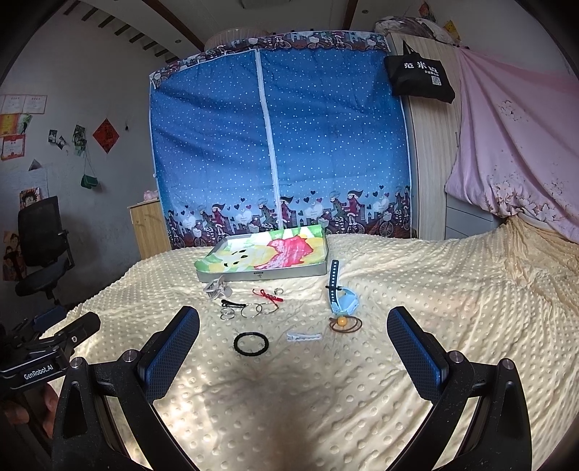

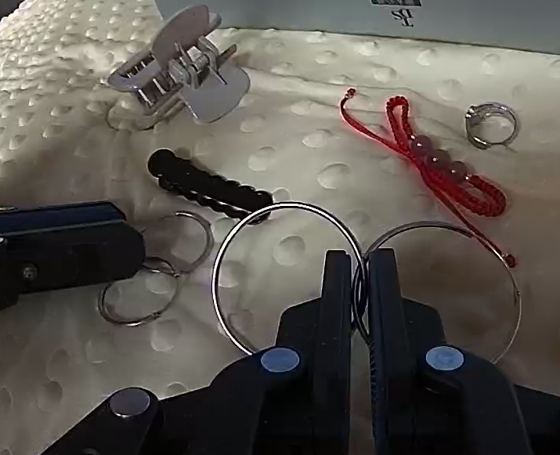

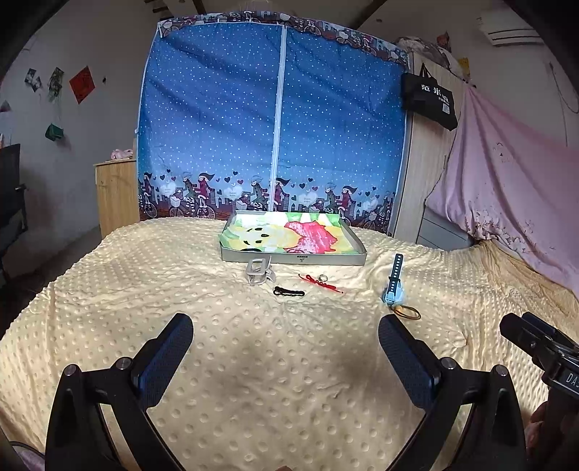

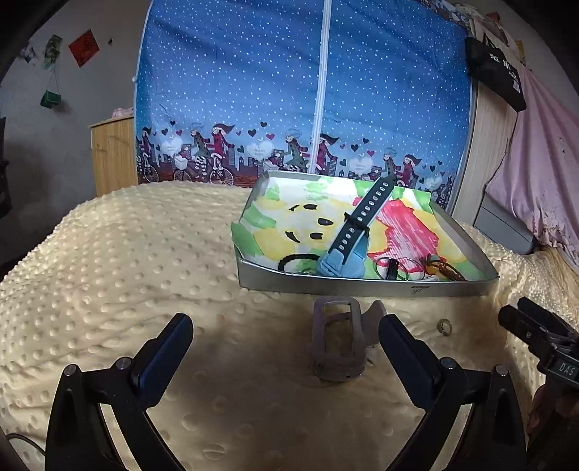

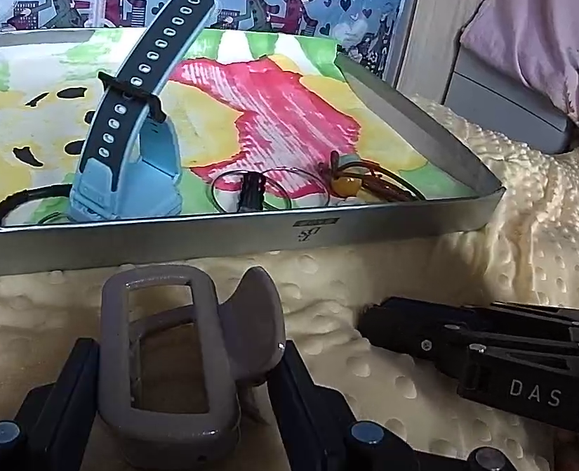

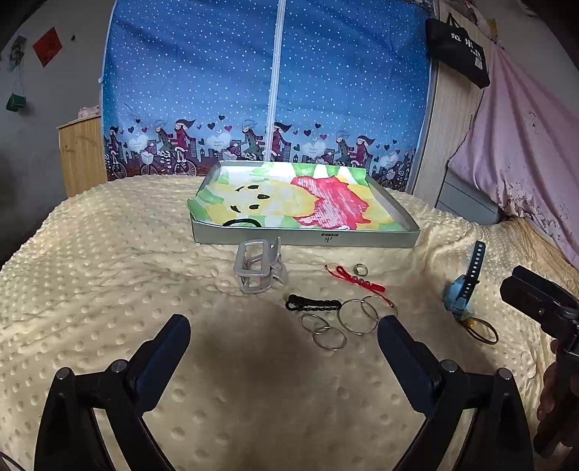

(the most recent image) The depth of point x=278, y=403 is 13.5 centimeters.
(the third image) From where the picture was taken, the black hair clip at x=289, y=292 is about 41.1 centimeters away.
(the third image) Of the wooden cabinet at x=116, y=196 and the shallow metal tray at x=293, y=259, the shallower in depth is the shallow metal tray.
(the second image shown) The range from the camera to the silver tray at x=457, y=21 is 17.9 centimeters.
